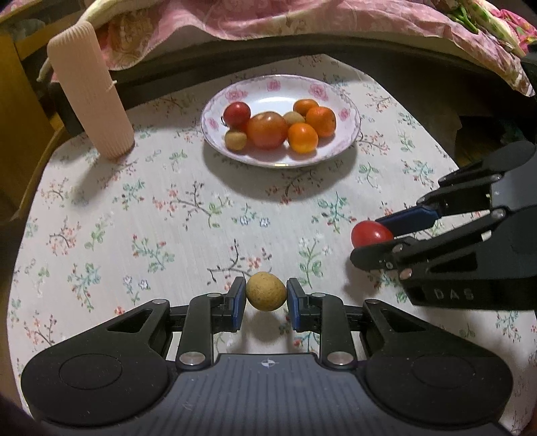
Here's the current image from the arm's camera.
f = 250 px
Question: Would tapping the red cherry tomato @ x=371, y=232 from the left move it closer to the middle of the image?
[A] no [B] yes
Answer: A

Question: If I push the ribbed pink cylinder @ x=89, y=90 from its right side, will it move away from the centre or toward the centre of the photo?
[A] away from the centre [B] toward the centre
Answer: A

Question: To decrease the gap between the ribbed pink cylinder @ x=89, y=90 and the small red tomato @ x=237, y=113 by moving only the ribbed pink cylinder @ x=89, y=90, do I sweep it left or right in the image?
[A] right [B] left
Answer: A

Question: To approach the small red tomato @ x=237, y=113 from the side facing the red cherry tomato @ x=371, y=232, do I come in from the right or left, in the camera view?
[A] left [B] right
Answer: B

